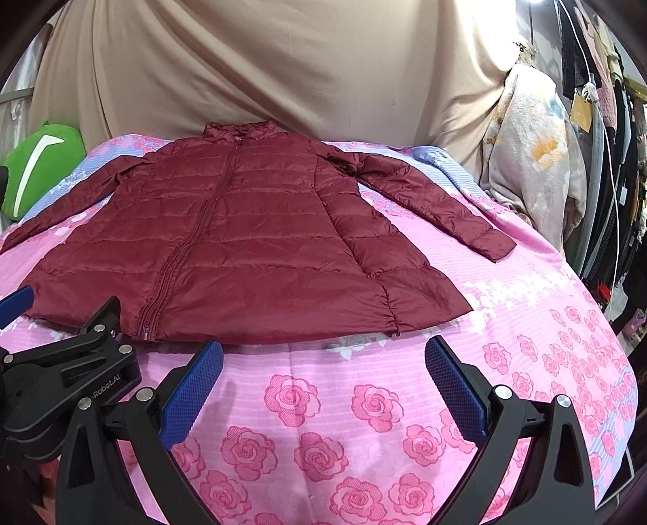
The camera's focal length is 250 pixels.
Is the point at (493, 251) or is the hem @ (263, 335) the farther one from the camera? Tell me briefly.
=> I think the point at (493, 251).
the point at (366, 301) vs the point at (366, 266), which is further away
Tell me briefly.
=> Farther: the point at (366, 266)
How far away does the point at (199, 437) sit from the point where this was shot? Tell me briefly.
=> Maybe 12.1 centimetres.
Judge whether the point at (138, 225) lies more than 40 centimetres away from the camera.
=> No
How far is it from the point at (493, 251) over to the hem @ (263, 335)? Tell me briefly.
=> It's about 40.0 centimetres.
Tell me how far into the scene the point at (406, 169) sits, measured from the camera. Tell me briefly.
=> That's 52.4 centimetres.
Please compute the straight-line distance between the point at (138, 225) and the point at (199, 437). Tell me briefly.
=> ~28.8 centimetres
